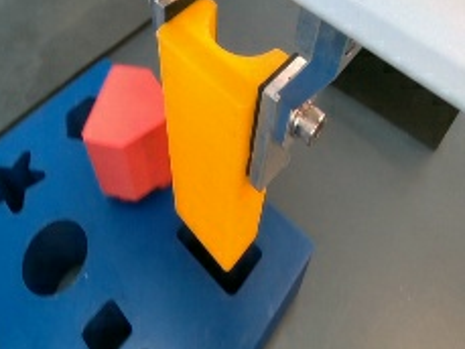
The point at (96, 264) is 4.9 cm above the work surface.
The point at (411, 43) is 19.3 cm above the work surface.
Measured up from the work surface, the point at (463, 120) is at 0.0 cm.
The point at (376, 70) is 3.4 cm above the work surface.
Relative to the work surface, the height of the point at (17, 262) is 4.8 cm.
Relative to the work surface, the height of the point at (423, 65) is 19.1 cm.
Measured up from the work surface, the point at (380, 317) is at 0.0 cm.
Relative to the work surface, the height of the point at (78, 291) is 4.9 cm.
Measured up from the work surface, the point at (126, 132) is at 9.9 cm.
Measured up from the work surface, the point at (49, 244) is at 3.4 cm.
